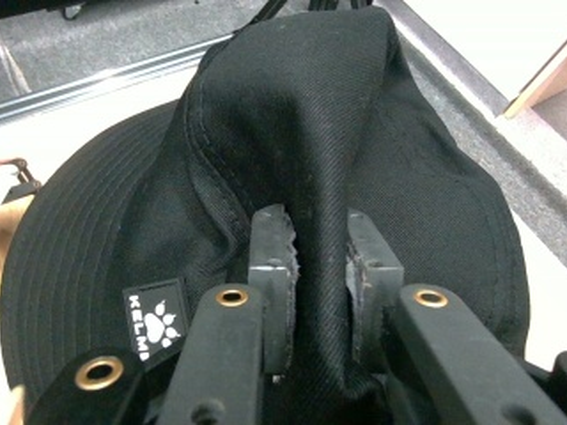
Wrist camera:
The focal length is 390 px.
- What's the depth of the point at x=454, y=112 in this frame, in m? Number only.
= 1.38
- What's the depth of the point at x=535, y=101 in this frame, in m? Number only.
= 1.42
- What's the depth of the point at x=523, y=62 in this frame, in m? Number only.
= 1.26
- What's the depth of the point at x=101, y=114 in this frame, in m? Number only.
= 0.44
